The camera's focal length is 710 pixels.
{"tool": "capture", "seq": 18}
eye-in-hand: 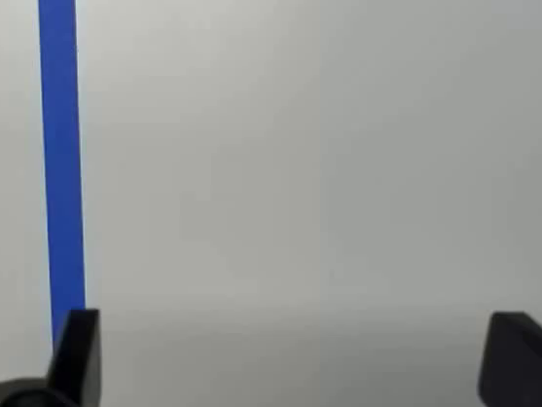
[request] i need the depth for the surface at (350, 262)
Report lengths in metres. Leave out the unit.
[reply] 0.472
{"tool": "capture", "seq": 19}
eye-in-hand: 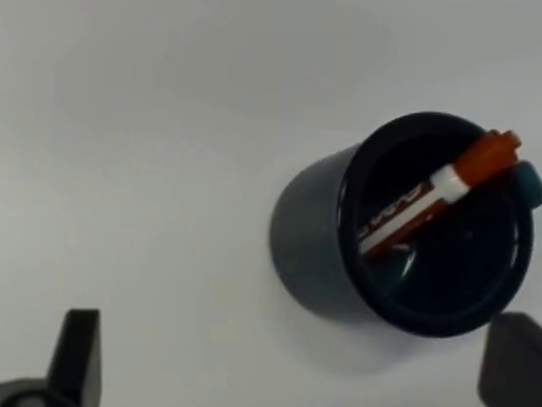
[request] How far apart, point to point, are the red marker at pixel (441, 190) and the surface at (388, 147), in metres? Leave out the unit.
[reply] 0.035
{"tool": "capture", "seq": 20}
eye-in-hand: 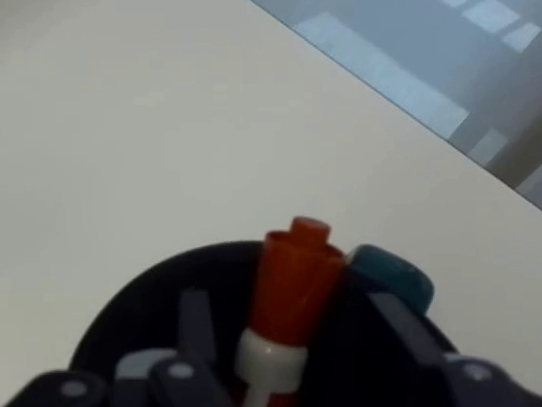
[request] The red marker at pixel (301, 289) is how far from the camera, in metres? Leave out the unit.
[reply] 0.166
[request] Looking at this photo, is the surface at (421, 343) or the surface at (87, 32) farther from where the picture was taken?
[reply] surface at (87, 32)
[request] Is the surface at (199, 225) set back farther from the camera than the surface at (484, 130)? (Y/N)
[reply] N.
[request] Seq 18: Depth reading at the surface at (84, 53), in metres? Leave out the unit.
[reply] 0.445
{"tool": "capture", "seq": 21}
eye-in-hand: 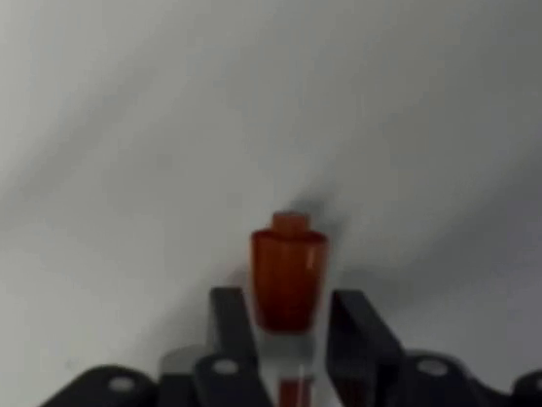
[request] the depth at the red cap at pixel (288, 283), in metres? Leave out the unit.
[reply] 0.174
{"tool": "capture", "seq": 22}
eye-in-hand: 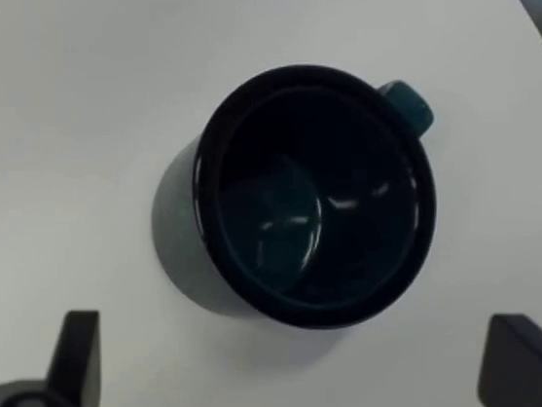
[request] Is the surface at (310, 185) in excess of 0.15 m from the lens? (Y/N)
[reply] Y.
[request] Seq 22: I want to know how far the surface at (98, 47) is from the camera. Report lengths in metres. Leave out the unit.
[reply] 0.359
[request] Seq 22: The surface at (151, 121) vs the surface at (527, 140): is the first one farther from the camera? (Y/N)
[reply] N.
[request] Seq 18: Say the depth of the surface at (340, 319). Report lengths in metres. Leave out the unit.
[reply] 0.476
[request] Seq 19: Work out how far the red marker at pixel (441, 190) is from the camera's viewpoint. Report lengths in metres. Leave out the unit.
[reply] 0.356
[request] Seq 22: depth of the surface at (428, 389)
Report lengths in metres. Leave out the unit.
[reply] 0.403
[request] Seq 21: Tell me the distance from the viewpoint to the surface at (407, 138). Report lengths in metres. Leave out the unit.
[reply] 0.202
